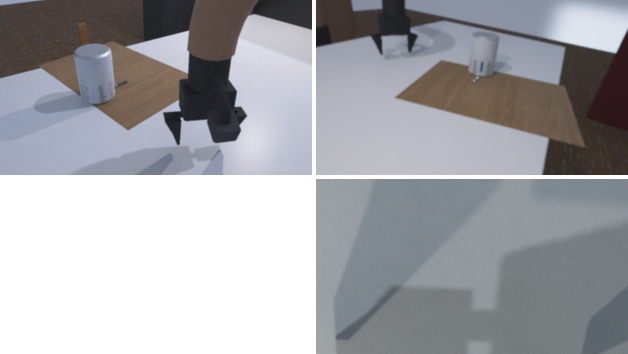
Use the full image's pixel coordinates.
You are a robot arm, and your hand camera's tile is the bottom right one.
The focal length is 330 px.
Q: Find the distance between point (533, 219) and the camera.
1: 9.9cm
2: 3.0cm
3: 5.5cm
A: 1
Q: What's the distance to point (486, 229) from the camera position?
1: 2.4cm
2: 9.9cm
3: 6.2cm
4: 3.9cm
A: 2
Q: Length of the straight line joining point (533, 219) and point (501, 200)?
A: 1.1cm
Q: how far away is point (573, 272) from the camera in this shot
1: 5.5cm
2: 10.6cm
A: 2
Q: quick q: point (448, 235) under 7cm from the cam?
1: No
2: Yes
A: 1
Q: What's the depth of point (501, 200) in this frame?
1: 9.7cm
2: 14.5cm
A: 1
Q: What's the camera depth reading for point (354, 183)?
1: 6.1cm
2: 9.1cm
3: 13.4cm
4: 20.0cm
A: 2
